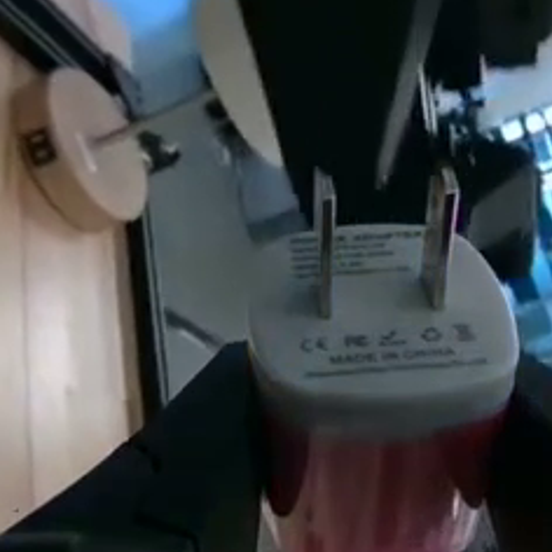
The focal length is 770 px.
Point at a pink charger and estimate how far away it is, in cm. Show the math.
Pixel: (389, 375)
Endpoints: (262, 409), (513, 384)
Size in the image = sqrt((513 - 262)**2 + (409 - 384)**2) = 252 px
Real size ~ 2.8 cm
Depth = focal length * real size / size in the image = 770 * 2.8 / 252 = 8.6 cm
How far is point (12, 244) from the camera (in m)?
0.548
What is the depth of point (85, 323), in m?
0.598
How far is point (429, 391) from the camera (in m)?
0.080
